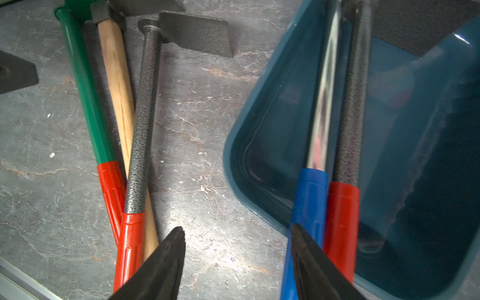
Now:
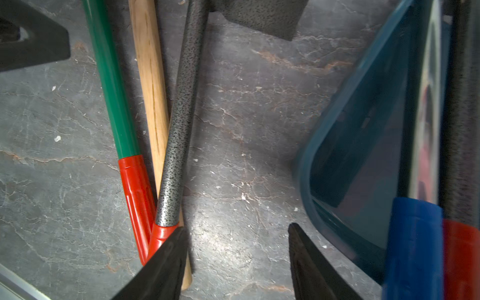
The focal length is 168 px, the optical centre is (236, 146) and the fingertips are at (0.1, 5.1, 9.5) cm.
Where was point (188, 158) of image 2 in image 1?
[154, 160]
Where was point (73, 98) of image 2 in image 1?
[63, 121]
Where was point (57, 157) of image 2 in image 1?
[52, 169]
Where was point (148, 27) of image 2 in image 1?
[116, 60]
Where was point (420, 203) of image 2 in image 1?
[312, 171]
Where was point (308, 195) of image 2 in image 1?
[230, 176]
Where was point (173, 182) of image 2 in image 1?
[136, 178]
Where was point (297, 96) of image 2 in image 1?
[241, 100]
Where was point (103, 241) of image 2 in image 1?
[89, 236]
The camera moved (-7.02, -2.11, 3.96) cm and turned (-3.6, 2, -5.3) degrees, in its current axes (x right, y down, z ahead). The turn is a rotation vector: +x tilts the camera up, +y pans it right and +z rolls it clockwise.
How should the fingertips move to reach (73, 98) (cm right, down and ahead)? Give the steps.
In image 1: (63, 121)
Lens distortion: small
Without the rotation = (63, 121) rotated by (3.6, -2, 5.3) degrees = (51, 92)
Shift in x = 51 - 73 = -22 px
Pixels from centre = 51 - 236 = -185 px
Depth = (focal length * move right - pixels from centre * move ahead) / shift = (168 * (-7.02) - (-185) * 3.96) / (-22) = (-1179.36 - (-732.6)) / (-22) = -446.76 / (-22) = 20.3 cm
Right of the camera ~ -19.7 cm
Down from the camera ~ -5.5 cm
From the fingertips = (right, down, depth) - fingertips = (-19.7, -5.5, 20.3) - (0.1, 5.1, 9.5) = (-19.8, -10.6, 10.8) cm
Would the fingertips close on that exact spot? no
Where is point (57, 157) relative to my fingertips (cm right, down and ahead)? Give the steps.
In image 1: (52, 169)
Lens distortion: small
Without the rotation = (52, 169) rotated by (3.6, -2, 5.3) degrees = (38, 141)
Shift in x = 38 - 57 = -19 px
Pixels from centre = 38 - 236 = -198 px
Depth = (focal length * move right - pixels from centre * move ahead) / shift = (168 * (-7.02) - (-198) * 3.96) / (-19) = (-1179.36 - (-784.08)) / (-19) = -395.28 / (-19) = 20.8 cm
Right of the camera ~ -22.2 cm
Down from the camera ~ 1.2 cm
From the fingertips = (right, down, depth) - fingertips = (-22.2, 1.2, 20.8) - (0.1, 5.1, 9.5) = (-22.3, -3.9, 11.3) cm
Would the fingertips close on that exact spot? no
